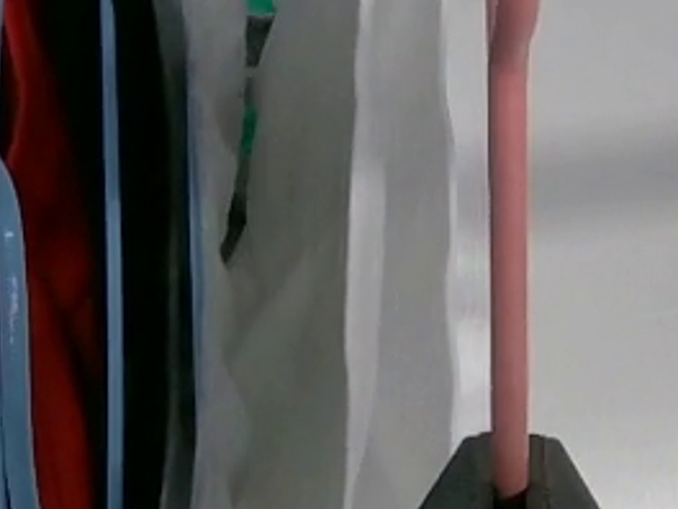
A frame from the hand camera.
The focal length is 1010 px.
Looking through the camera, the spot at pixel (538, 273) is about 55 cm away.
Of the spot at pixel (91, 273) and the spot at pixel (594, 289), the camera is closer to the spot at pixel (91, 273).
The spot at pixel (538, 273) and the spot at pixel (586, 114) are 10 cm apart.
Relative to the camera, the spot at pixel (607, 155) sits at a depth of 56 cm.
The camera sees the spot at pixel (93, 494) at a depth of 29 cm.
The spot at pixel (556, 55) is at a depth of 58 cm.
